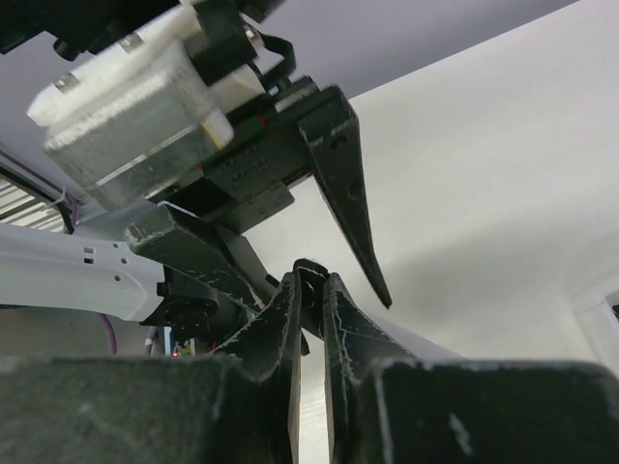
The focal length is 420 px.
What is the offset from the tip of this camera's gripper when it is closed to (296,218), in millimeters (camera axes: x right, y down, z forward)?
(-19, -35, 409)

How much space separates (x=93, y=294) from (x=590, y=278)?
47.0 cm

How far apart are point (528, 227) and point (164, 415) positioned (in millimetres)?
491

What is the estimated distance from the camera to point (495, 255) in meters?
0.45

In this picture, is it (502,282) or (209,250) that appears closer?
(209,250)

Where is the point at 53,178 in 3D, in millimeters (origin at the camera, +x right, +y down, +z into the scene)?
(-411, -86, 677)

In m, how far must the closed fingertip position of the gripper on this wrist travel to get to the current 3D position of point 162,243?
0.06

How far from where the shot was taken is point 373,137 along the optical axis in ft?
1.89

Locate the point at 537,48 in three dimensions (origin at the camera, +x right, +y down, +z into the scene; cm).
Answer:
(30.7, -24.7, 55.2)

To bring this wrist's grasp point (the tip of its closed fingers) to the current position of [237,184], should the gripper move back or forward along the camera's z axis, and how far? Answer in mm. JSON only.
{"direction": "forward", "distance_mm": 35}

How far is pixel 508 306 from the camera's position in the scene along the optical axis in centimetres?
42.4

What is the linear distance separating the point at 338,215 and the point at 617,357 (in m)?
0.31

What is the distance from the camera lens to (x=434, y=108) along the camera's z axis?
1.850ft

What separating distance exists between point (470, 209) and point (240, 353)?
1.495 feet

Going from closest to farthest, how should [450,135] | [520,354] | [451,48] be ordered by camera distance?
[520,354]
[450,135]
[451,48]

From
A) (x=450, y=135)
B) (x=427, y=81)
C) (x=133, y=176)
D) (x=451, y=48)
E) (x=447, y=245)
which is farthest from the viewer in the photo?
(x=451, y=48)

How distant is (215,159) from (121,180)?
45 millimetres

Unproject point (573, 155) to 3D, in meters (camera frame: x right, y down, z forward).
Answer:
(0.304, -0.089, 0.472)

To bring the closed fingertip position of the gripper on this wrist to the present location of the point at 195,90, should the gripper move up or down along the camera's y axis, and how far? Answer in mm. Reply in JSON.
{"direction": "up", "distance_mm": 57}

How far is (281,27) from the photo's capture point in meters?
0.56

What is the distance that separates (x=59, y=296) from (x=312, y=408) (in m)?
0.33

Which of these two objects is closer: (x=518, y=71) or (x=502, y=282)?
(x=502, y=282)

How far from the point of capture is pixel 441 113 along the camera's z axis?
0.56 m

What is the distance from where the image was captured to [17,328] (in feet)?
2.09

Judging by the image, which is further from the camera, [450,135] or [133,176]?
[450,135]

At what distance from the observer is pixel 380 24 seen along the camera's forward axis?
57.9cm

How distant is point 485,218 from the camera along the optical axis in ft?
1.55
